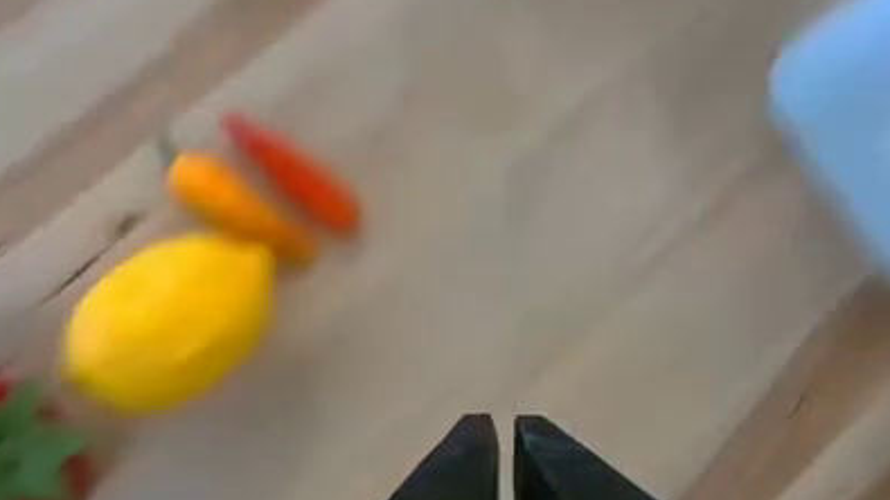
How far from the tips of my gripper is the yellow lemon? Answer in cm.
14.0 cm
